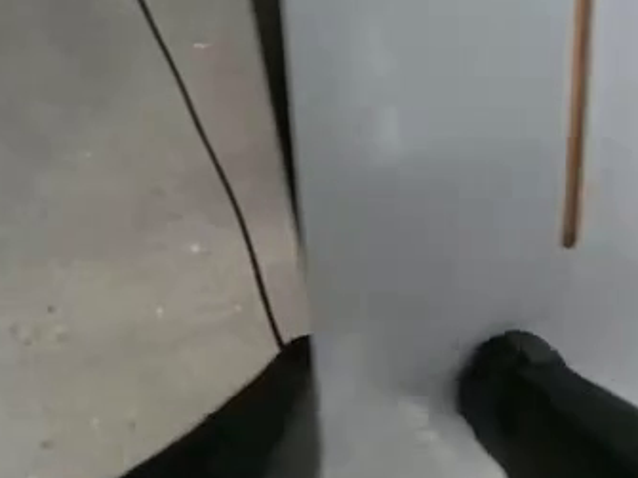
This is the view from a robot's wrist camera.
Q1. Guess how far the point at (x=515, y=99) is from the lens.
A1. Approximately 9.0 cm

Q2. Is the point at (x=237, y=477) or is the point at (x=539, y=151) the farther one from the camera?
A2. The point at (x=539, y=151)

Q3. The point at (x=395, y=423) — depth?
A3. Approximately 10.4 cm

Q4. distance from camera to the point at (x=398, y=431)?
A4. Approximately 10.4 cm

